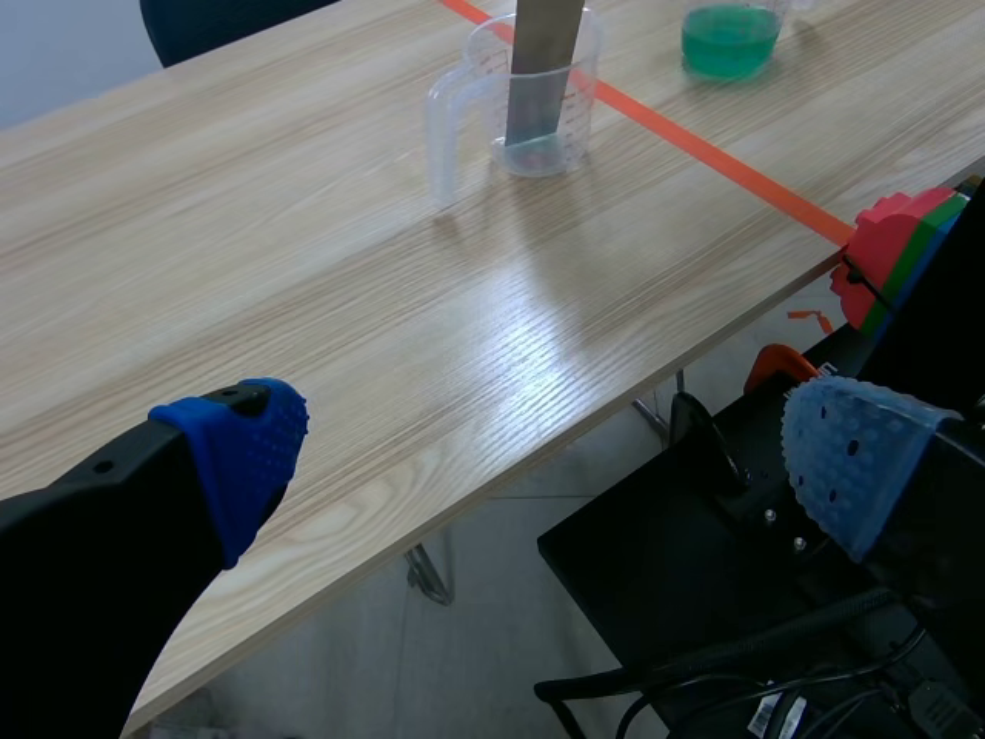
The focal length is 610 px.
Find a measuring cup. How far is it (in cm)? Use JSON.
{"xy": [542, 147], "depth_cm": 42.4}
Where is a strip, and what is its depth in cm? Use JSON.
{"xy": [808, 214], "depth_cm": 39.6}
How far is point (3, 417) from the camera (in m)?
0.366
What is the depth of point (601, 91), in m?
0.503
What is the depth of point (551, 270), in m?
0.390
